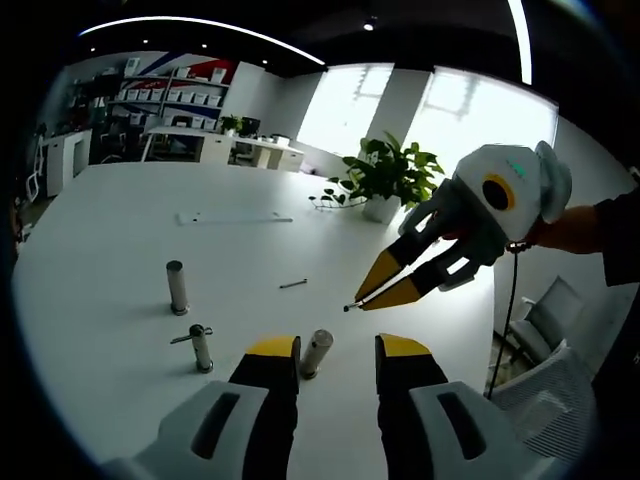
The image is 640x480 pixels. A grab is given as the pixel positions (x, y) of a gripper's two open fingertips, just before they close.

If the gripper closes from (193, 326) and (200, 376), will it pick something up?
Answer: Yes

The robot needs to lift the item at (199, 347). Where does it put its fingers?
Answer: [[168, 353], [224, 350]]

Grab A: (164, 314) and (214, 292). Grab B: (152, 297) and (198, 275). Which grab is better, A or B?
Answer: B

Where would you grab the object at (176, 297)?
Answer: [[160, 289], [194, 286]]

